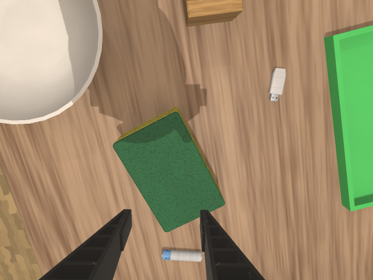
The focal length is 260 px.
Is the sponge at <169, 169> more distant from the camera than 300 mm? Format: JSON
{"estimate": false}
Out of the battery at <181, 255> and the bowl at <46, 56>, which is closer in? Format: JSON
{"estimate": "bowl"}
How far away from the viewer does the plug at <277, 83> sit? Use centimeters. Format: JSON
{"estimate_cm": 24.7}
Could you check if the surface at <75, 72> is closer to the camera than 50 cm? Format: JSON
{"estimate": true}
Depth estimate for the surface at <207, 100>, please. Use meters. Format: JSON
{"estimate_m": 0.254}
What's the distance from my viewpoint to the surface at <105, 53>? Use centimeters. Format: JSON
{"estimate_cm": 23.9}
